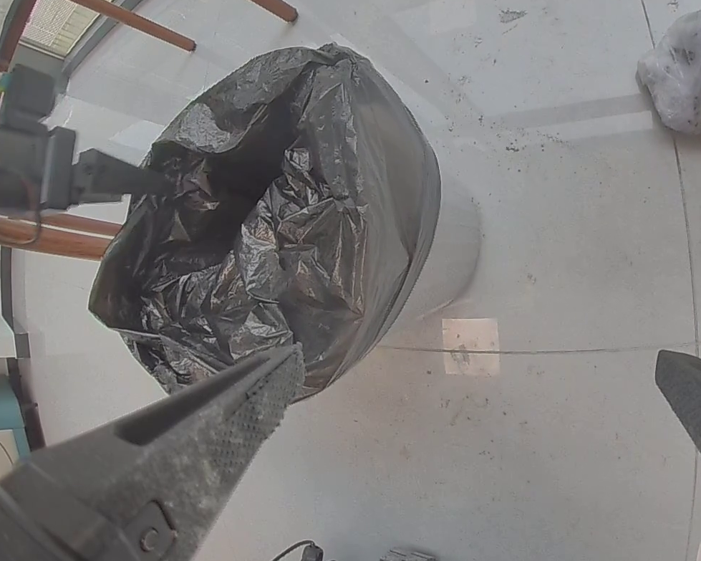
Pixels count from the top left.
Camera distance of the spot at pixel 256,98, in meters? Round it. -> 0.21 m.
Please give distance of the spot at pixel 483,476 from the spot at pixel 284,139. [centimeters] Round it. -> 41 cm.
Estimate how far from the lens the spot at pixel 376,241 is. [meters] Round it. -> 0.18 m.
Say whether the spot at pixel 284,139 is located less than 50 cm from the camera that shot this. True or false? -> True.
